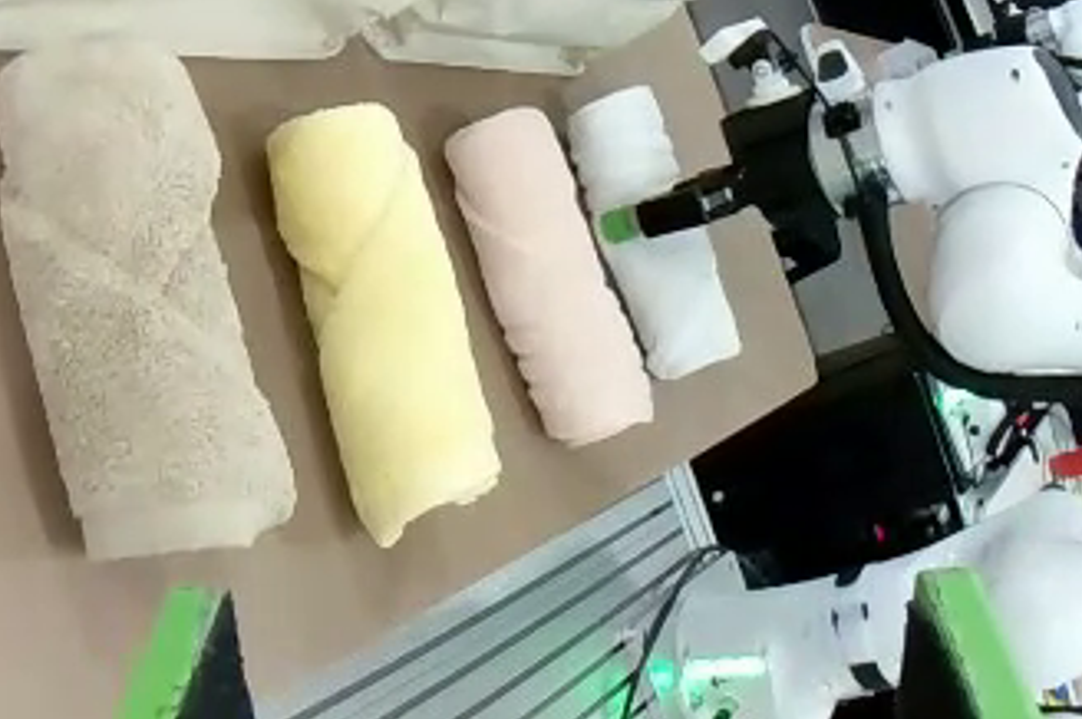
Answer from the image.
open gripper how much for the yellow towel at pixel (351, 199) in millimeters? 73
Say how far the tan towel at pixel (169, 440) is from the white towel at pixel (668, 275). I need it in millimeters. 504
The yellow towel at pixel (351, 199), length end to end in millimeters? 205
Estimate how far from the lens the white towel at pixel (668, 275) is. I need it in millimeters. 870
